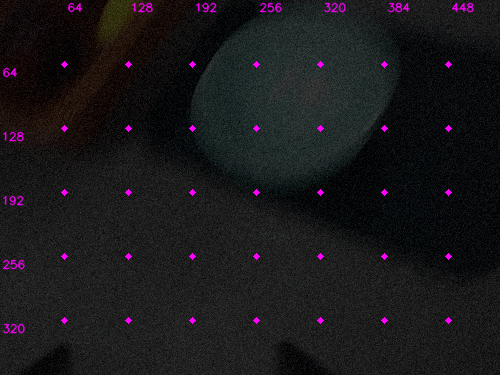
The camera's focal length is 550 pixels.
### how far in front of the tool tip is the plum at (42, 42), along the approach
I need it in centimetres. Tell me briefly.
It's 36.8 centimetres.

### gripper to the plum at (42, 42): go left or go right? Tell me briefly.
I'd say left.

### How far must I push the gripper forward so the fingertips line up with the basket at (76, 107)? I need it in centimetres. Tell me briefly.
29.8 centimetres ahead.

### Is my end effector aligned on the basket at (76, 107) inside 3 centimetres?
no

